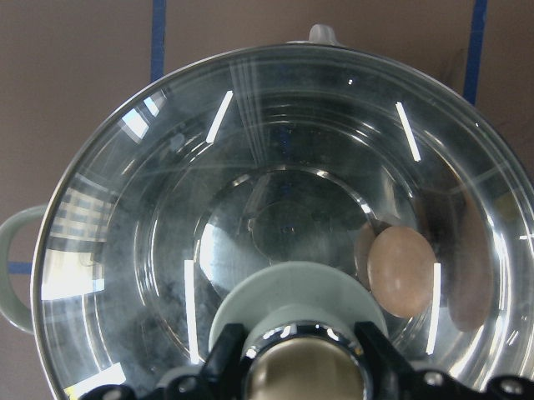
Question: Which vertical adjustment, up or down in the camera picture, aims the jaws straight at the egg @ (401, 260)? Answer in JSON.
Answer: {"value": "up"}

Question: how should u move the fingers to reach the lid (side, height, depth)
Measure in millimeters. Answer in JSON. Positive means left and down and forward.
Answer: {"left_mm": 16, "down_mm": -77, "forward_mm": 89}

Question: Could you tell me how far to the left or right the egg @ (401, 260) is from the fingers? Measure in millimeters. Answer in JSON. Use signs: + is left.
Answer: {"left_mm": -69}

